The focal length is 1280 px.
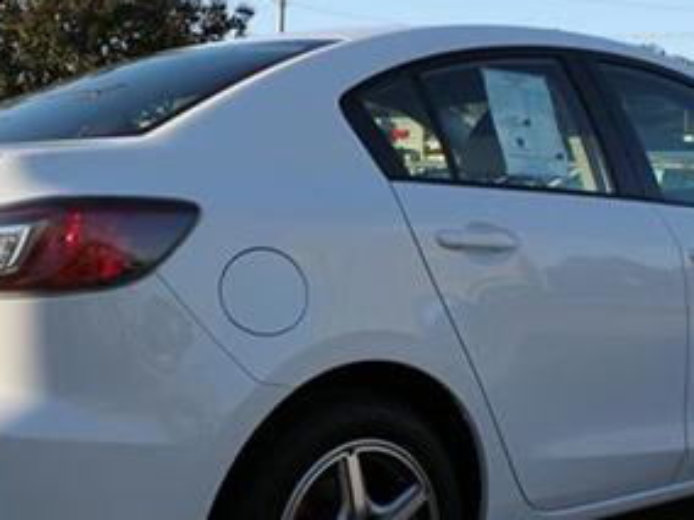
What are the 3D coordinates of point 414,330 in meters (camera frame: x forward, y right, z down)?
(3.20, 0.17, 0.18)

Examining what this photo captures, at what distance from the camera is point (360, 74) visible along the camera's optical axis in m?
3.40

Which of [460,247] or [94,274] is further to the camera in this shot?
[460,247]

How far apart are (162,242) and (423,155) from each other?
89 centimetres

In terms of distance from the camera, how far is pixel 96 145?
2.97 m

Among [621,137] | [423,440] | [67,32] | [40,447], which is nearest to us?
[40,447]

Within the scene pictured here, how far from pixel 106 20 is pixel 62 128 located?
2132 cm

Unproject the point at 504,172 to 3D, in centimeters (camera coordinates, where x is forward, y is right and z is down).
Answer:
(357, 43, -24)

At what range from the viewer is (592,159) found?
3818 mm

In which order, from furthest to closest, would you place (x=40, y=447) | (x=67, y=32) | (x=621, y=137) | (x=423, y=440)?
(x=67, y=32) > (x=621, y=137) > (x=423, y=440) > (x=40, y=447)

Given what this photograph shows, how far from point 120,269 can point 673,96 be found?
85.8 inches

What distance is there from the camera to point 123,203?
281 cm

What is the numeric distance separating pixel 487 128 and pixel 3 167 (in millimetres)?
1387

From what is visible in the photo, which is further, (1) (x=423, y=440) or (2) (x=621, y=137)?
(2) (x=621, y=137)

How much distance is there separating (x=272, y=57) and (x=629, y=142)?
116cm

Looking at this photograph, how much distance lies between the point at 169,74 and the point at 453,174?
0.85 meters

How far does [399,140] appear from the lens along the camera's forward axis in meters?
3.38

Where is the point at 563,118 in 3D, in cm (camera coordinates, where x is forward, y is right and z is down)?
(383, 64, -42)

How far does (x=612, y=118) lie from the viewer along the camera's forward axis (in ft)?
12.9

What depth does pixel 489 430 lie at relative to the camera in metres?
3.39

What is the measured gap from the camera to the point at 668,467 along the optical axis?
3882mm

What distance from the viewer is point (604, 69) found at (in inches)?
158
